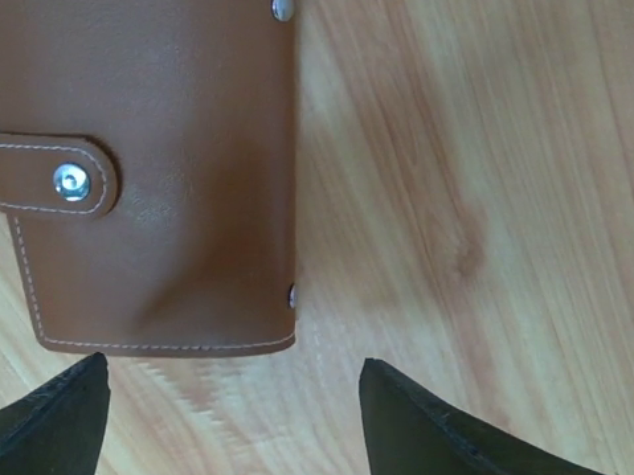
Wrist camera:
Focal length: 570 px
Operator: After a pan to centre the metal snap stud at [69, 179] that goes twice as far as needed, on which side of centre does the metal snap stud end up, right or left?
A. left
B. right
Robot: B. right
Operator: If the gripper is at the image centre, which way, right or left, must it move in the image to reach the metal snap stud?
A. left
B. right
Robot: A. left
